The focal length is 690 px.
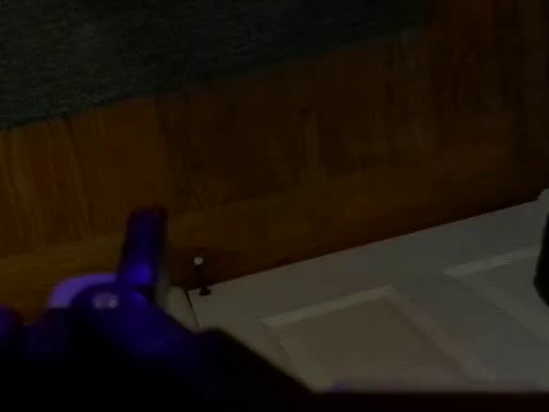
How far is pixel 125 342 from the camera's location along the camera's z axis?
0.104 m

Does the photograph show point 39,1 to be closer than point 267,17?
Yes

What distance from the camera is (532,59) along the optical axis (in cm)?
153.8

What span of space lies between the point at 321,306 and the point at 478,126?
0.569m

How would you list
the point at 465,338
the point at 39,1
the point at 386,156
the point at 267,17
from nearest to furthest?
the point at 465,338, the point at 39,1, the point at 267,17, the point at 386,156

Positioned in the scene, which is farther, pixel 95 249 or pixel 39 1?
pixel 95 249

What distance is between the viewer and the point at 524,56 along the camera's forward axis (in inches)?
60.29

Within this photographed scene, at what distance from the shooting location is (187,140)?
1.385 meters

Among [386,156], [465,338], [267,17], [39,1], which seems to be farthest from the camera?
[386,156]

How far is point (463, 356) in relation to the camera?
41.68 inches

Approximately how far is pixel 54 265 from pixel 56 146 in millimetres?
245

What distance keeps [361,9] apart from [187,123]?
16.63 inches

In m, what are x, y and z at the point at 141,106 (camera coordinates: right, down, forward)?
(-0.263, -0.198, 1.344)

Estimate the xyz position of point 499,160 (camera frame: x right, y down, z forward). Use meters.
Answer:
(0.500, -0.102, 1.579)

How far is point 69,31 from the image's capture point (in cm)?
127.8

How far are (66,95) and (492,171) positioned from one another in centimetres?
94.1

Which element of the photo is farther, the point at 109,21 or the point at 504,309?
the point at 109,21

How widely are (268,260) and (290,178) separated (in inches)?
7.30

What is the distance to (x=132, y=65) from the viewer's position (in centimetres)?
132.0

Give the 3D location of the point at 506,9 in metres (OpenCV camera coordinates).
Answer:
(0.491, -0.419, 1.493)

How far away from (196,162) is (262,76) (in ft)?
0.720

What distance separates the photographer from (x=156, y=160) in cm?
138.0

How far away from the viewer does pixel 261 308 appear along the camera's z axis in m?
1.326
